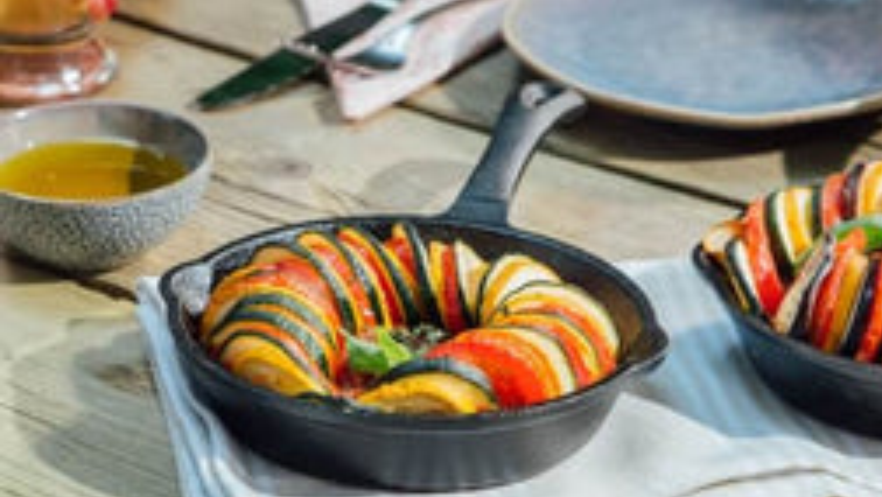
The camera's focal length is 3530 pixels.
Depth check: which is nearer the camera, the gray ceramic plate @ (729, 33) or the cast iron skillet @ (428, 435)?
cast iron skillet

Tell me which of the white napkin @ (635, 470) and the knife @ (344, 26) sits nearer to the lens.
white napkin

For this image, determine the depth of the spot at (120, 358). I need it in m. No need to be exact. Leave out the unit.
1.4

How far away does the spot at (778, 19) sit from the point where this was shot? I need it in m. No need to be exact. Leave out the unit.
1.7

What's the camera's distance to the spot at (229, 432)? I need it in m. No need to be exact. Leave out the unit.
1.3

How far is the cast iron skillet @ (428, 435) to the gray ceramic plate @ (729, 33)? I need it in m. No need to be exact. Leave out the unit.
0.5

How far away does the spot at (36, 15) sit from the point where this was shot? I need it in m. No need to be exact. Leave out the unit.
1.6

